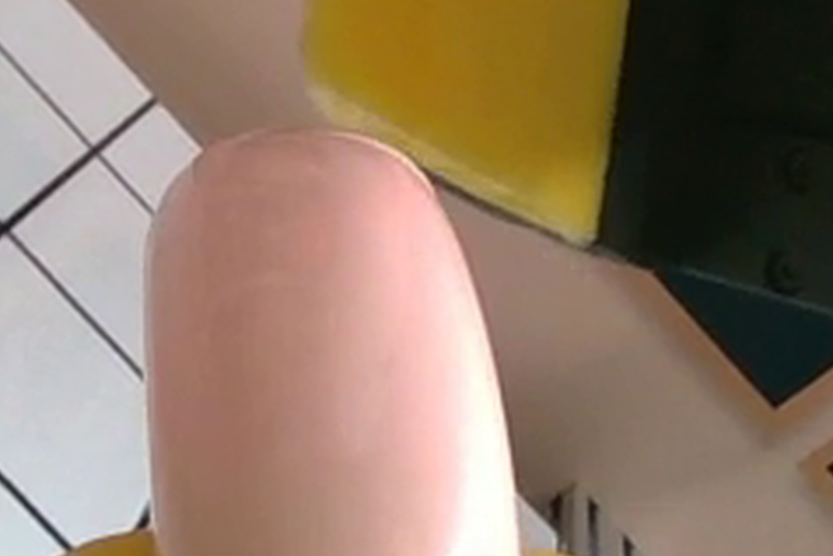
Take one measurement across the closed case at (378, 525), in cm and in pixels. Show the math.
Real span ≈ 2.0 cm
Edge pixels: (156, 541), (519, 515)
Span in the image = √((519 - 156)² + (541 - 515)²) = 364 px
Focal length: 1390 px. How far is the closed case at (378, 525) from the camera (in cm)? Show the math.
Distance = focal length · real span / span in the image = 1390 · 2.0 / 364 = 7.6 cm
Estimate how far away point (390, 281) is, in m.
0.076
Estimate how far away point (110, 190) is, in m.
0.577
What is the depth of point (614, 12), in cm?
19.4
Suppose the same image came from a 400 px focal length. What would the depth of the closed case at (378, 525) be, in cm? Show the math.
Distance = focal length · real span / span in the image = 400 · 2.0 / 364 = 2.2 cm
